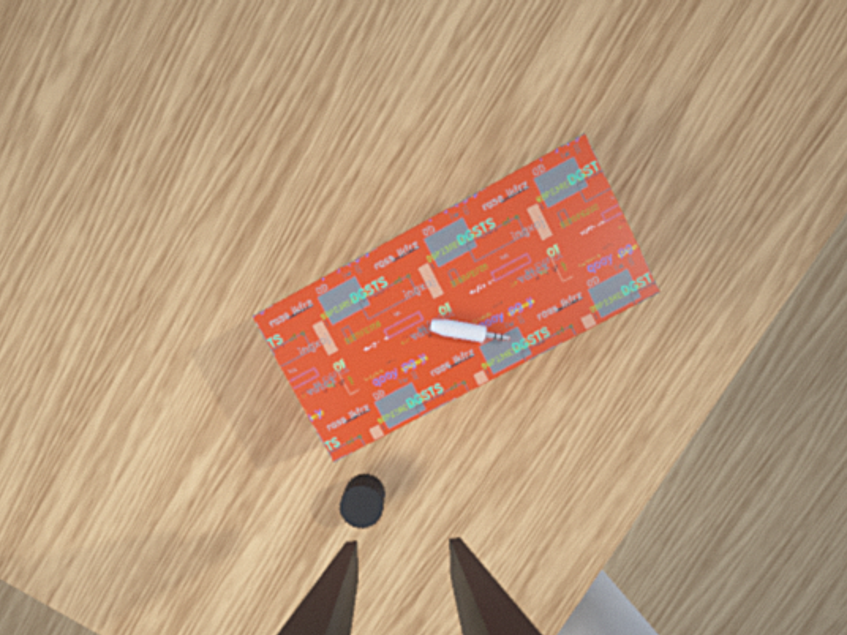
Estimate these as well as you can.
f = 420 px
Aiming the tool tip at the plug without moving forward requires 1.3 inches right and 3.7 inches up.
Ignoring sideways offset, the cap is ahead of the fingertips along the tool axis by 4.7 inches.
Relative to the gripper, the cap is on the left.
